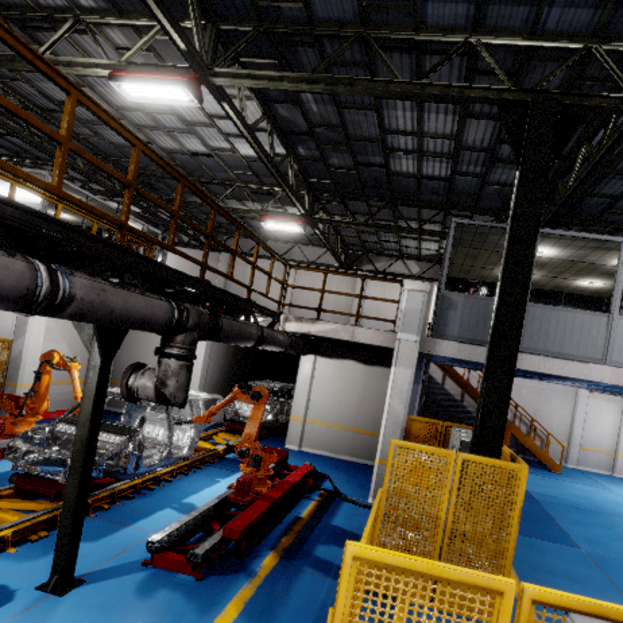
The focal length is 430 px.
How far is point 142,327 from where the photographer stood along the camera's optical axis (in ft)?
17.6

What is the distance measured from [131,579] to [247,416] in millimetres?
10280

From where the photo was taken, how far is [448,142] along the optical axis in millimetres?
11204

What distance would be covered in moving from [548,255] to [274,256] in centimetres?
752

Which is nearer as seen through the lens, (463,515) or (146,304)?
(146,304)

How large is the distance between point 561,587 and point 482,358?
4947mm

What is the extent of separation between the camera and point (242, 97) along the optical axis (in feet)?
33.6

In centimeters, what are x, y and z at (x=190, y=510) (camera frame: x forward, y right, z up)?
(805, -226, -380)

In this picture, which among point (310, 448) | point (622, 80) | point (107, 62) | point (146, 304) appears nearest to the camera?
point (146, 304)

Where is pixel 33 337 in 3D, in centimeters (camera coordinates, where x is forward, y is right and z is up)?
(1297, -775, -85)

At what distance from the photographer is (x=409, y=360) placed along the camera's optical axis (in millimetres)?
10069

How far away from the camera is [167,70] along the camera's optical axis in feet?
29.6

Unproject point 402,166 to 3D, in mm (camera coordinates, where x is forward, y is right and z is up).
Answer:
(13033, 2739, 4170)

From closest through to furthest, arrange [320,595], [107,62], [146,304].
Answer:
1. [146,304]
2. [320,595]
3. [107,62]

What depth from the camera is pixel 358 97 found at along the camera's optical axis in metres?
10.3

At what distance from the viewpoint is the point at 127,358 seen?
16427mm

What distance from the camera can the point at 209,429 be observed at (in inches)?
613

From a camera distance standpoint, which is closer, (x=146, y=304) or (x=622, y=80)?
(x=146, y=304)

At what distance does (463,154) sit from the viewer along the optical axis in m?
11.6

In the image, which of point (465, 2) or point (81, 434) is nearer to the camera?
point (81, 434)

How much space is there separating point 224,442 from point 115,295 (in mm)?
9685

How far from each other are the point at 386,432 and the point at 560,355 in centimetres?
448

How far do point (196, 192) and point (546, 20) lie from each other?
20.3 ft
